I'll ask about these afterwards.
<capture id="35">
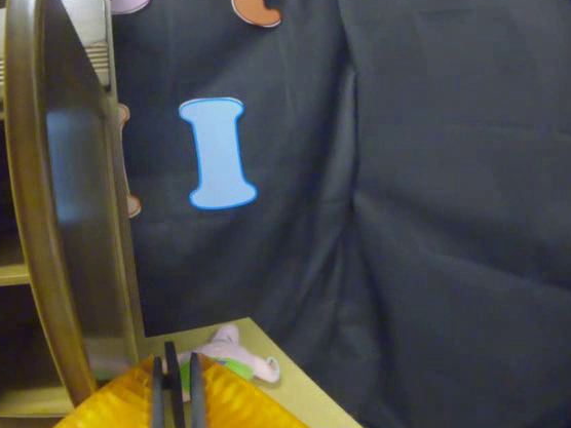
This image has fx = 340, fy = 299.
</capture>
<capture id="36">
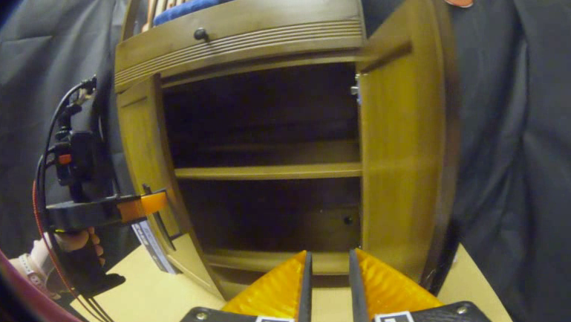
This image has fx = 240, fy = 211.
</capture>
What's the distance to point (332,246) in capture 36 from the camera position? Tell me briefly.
Somewhere near 55.3 cm.

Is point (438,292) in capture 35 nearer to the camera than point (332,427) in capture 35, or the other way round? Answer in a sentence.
Point (332,427) in capture 35 is closer to the camera.

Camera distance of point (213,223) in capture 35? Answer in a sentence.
That's 79.6 cm.

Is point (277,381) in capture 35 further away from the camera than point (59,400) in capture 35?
Yes

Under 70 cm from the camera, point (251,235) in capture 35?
No

